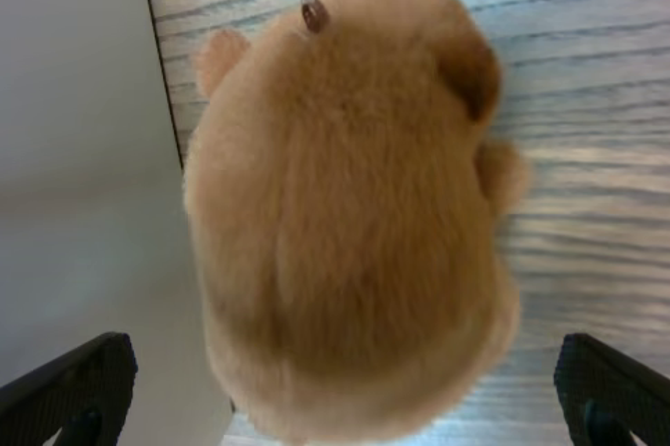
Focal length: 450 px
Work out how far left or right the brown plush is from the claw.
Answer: right: 0.3 centimetres
